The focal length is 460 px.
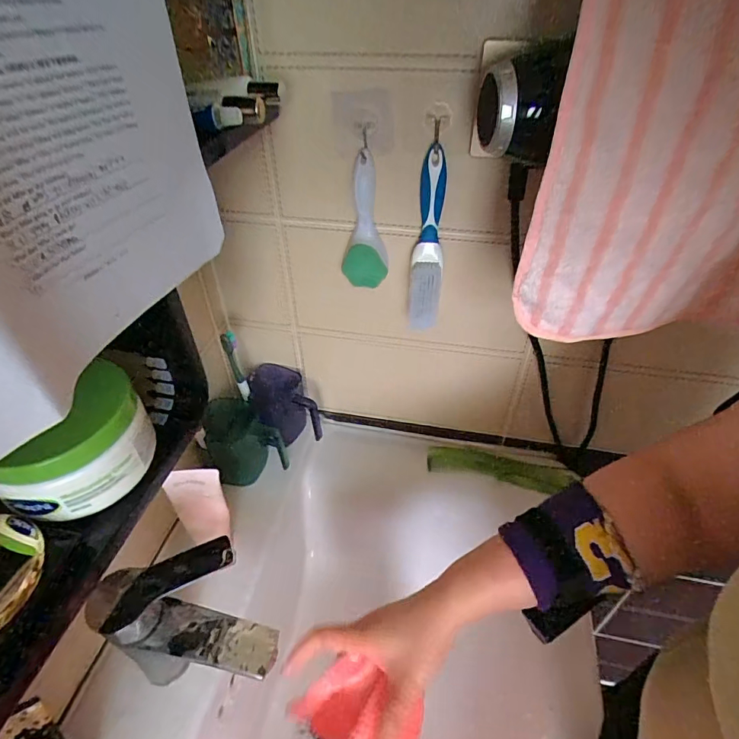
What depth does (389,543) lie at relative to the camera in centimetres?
60.8

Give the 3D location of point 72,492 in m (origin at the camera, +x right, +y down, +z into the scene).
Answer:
(-0.172, 0.071, 0.265)

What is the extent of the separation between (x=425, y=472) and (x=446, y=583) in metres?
0.259

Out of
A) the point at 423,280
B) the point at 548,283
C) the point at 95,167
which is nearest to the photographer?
the point at 95,167

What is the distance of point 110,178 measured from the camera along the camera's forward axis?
0.634ft

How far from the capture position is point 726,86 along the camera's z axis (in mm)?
224

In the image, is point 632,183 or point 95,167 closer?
point 95,167

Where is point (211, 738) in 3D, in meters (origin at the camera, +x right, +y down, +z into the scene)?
(-0.173, 0.403, 0.498)

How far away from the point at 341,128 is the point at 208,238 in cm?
25.5

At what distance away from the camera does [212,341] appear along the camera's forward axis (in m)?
0.629

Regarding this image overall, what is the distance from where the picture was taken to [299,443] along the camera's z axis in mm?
654

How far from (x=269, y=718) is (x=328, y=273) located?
1.748 feet

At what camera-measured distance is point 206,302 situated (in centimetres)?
60.4

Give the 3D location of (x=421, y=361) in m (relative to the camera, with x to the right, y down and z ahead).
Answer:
(0.070, -0.011, 0.610)

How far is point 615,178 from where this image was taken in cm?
26.3

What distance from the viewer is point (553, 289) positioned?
0.314m

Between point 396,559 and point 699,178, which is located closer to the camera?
point 699,178

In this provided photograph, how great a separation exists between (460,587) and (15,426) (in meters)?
0.338

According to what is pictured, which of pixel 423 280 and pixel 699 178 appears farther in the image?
pixel 423 280

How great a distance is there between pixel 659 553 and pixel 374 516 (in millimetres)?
352

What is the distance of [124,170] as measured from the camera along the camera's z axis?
0.656 ft

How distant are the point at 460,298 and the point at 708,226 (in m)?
0.279

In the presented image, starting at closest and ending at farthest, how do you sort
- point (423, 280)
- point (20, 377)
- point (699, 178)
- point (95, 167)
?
point (20, 377), point (95, 167), point (699, 178), point (423, 280)
